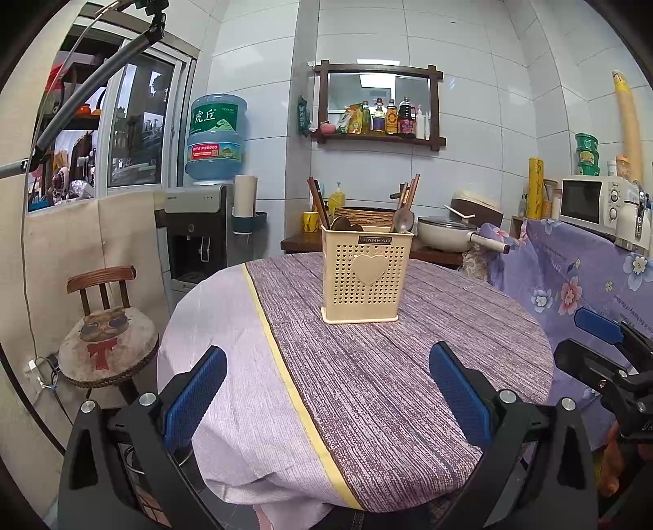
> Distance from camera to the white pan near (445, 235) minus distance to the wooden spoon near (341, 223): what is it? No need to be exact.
53 centimeters farther.
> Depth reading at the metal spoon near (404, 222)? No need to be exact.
It's about 41 centimeters away.
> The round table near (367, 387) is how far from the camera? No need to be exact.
Estimated at 26 centimeters.
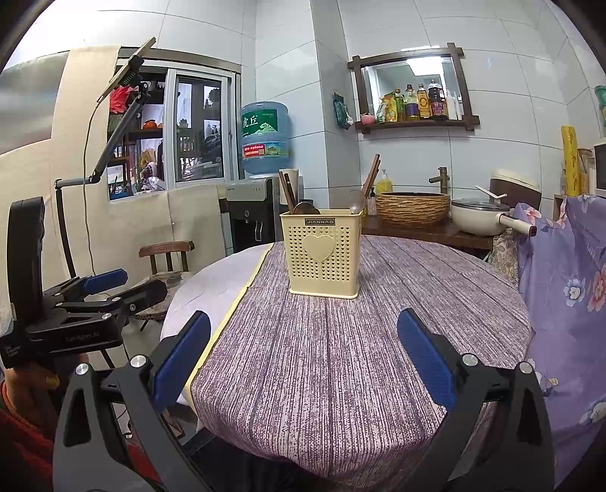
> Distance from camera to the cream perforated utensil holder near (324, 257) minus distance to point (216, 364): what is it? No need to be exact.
15 centimeters farther.
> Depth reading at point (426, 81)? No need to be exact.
It's about 98 centimeters away.
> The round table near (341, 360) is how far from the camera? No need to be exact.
Estimated at 26 centimeters.
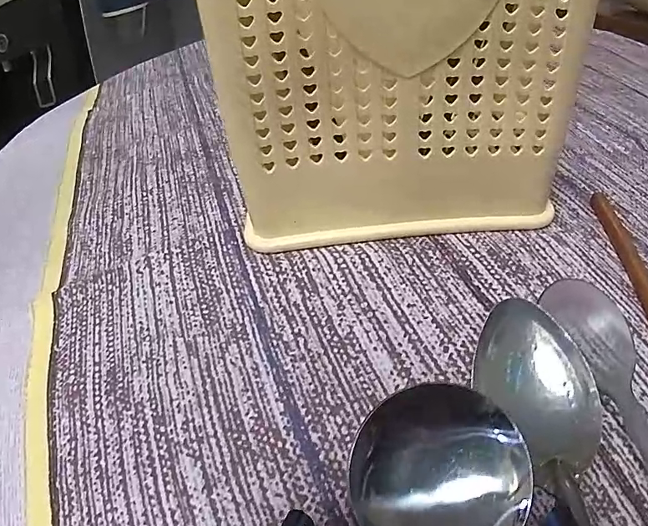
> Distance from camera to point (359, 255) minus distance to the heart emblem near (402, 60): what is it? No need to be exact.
4 centimeters farther.
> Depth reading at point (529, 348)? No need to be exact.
It's about 13 centimeters away.
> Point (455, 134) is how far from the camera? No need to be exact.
Estimated at 18 centimeters.
